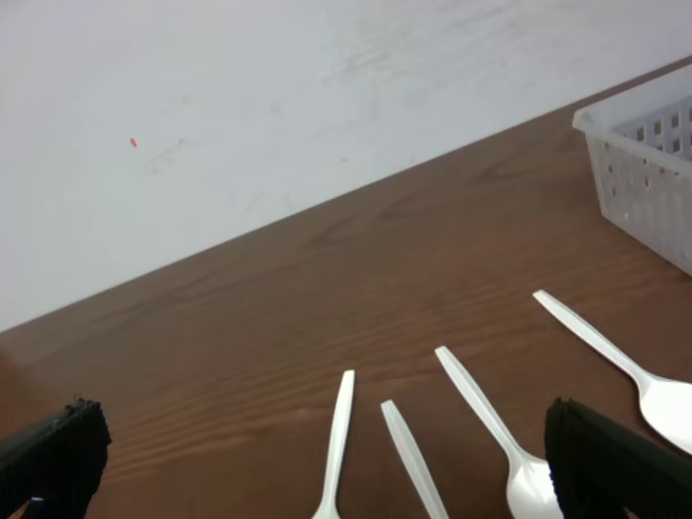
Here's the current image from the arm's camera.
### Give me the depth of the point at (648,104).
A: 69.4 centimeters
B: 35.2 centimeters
B

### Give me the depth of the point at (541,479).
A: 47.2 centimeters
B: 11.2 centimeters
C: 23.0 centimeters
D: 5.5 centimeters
C

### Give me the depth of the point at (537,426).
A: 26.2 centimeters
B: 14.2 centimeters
A

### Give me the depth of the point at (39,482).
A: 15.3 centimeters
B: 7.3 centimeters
B

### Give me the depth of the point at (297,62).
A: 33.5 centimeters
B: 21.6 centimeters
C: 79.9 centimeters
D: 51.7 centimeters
D

